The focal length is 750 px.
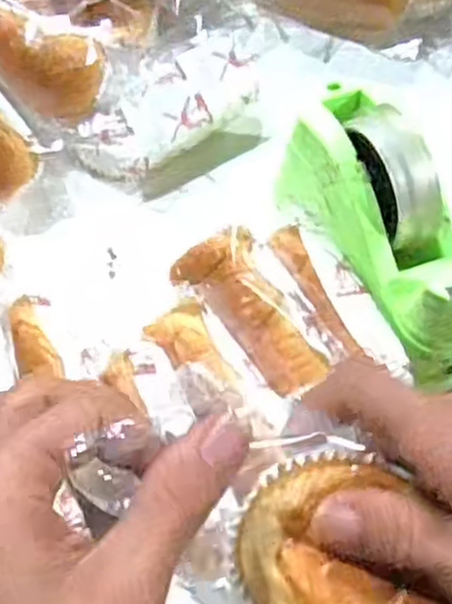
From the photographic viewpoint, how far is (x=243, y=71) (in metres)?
0.577

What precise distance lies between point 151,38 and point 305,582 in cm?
47.7

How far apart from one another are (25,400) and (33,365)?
0.186 m

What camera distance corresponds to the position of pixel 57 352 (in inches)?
16.93

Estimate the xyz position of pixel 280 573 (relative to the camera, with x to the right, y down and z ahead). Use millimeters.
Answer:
(18, 88, 251)

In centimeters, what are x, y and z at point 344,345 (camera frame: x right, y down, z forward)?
(7.1, 2.6, 45.3)

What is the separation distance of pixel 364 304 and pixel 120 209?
205 millimetres

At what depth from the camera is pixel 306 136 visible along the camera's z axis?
484mm

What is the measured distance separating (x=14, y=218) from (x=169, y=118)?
0.445 ft

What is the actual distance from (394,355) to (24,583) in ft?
0.981

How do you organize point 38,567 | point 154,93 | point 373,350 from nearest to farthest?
point 38,567 < point 373,350 < point 154,93

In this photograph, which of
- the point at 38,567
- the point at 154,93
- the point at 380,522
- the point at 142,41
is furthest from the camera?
the point at 142,41

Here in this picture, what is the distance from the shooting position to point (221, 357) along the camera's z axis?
1.473ft

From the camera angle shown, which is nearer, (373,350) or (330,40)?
(373,350)

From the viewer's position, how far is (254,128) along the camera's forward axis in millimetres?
592

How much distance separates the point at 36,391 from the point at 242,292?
23.9 centimetres

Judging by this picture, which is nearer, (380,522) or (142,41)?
(380,522)

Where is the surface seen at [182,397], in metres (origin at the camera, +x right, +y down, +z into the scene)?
(-0.025, 0.055, 0.439)

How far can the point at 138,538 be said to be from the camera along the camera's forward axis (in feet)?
0.698

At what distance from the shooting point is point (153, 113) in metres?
0.546

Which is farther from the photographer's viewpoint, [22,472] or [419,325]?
[419,325]

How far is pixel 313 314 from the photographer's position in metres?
0.464

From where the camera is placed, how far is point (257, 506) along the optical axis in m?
0.258
